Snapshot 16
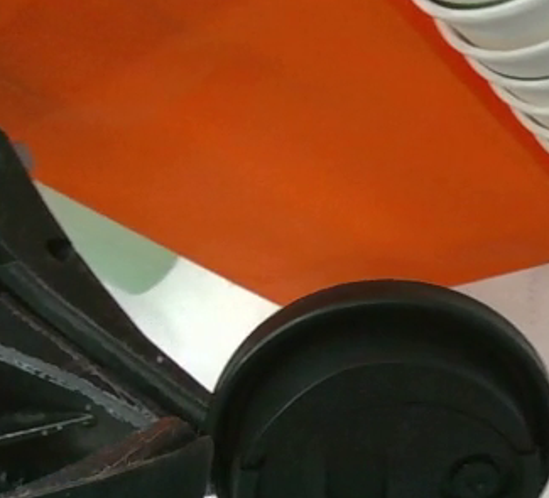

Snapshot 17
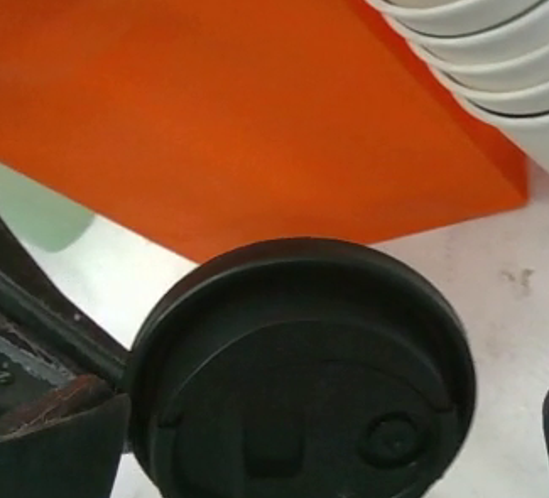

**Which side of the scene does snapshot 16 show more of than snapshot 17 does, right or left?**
Left.

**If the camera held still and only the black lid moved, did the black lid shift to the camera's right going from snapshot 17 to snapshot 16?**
Yes.

